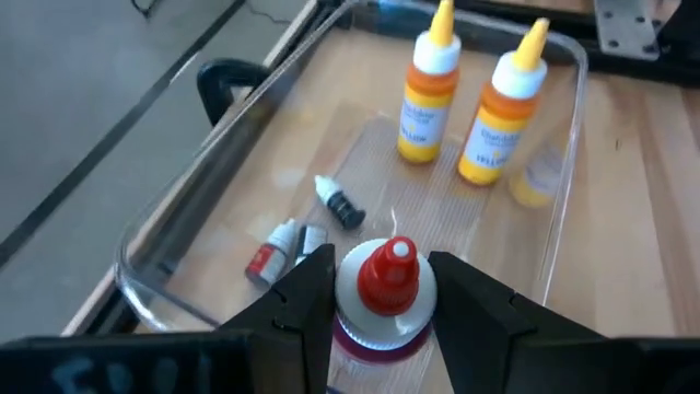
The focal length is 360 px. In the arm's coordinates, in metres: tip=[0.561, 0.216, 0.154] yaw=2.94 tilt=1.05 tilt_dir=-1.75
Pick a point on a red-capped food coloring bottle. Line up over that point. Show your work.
Red-capped food coloring bottle: pixel (385, 278)
Where the gripper would land: (385, 263)
Error right in the image ~ -0.002 m
Error up in the image ~ -0.019 m
Image right, in the arm's axes = (cos(yaw), sin(yaw)) = (cos(2.94), sin(2.94)) = (-0.980, 0.200)
Image up, in the arm's axes = (-sin(yaw), cos(yaw)) = (-0.200, -0.980)
Move = error right * image right + error up * image up = -0.002 * (-0.980, 0.200) + (-0.019) * (-0.200, -0.980) = (0.006, 0.018) m
New position = tip + move = (0.561, 0.216) + (0.006, 0.018) = (0.567, 0.234) m
Length of the move = sqrt(0.006**2 + 0.018**2) = 0.019 m
Already lined up (within 0.02 m)? 0.019 < 0.02, so yes
